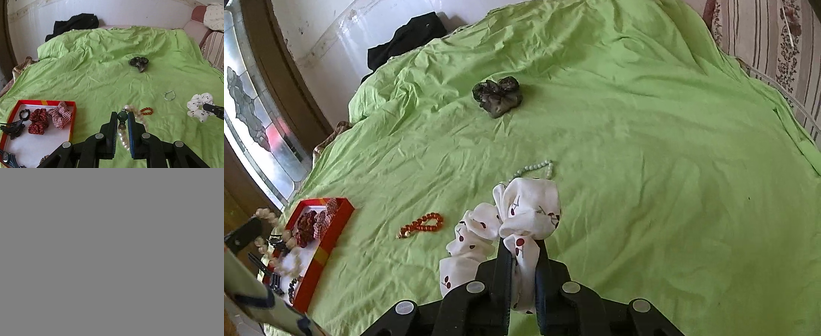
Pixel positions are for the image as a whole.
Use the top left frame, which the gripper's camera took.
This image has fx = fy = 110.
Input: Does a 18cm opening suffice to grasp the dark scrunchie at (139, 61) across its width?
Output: yes
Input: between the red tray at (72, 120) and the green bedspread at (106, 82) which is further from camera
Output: green bedspread
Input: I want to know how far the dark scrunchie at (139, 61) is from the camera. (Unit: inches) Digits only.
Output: 20.1
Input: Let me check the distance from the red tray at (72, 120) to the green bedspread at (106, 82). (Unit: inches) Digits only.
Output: 8.9
